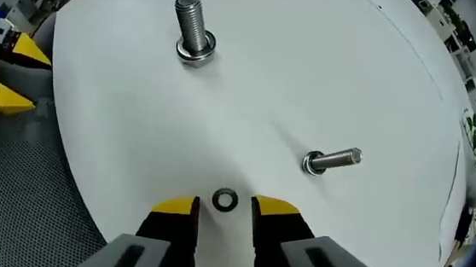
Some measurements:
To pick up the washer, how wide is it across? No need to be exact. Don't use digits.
Two centimetres
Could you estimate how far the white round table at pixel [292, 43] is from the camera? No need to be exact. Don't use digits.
Seventeen centimetres
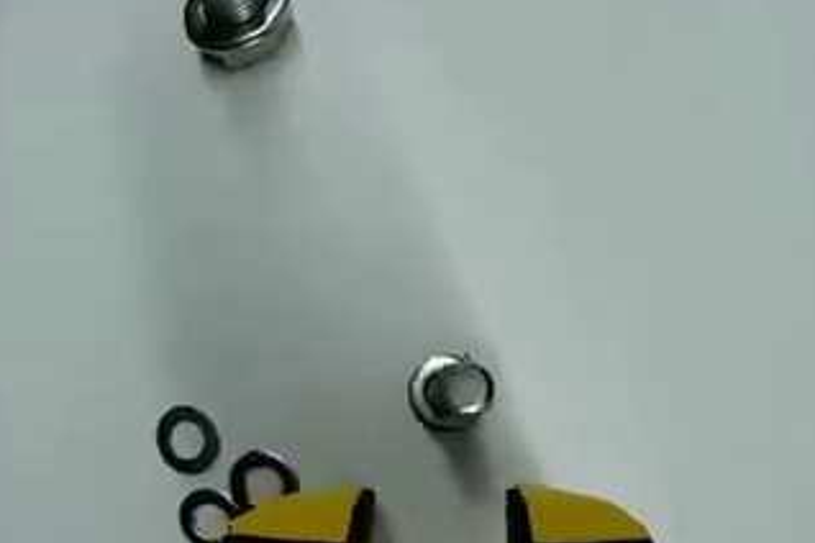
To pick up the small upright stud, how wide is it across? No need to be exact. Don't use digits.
Two centimetres
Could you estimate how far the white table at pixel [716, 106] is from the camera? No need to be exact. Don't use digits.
Sixteen centimetres
